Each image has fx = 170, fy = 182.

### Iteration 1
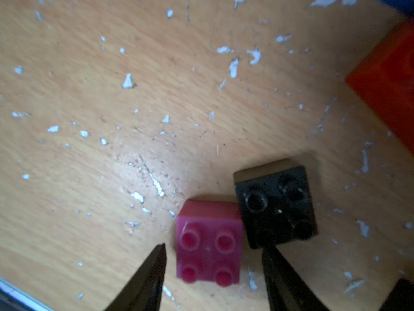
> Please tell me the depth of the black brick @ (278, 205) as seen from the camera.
7.8 cm.
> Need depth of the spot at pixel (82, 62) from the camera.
9.6 cm.

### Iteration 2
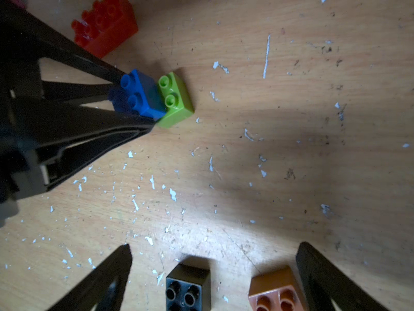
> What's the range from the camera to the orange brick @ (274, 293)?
11.3 cm.
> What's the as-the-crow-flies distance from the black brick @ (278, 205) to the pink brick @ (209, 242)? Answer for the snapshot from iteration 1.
3.5 cm.
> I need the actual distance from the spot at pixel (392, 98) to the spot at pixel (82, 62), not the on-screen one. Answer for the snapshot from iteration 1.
15.1 cm.
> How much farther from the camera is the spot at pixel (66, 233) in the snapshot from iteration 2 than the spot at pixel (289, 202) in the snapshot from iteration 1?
13.4 cm.
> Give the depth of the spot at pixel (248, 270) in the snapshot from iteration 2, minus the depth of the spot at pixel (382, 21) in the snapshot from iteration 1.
5.6 cm.
